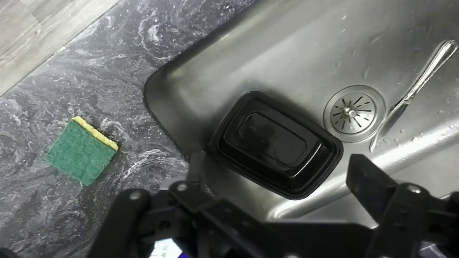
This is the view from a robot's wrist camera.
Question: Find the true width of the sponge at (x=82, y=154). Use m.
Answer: 0.072

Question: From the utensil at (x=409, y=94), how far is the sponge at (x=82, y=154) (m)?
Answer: 0.556

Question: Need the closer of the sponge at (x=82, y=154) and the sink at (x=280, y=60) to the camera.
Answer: sponge

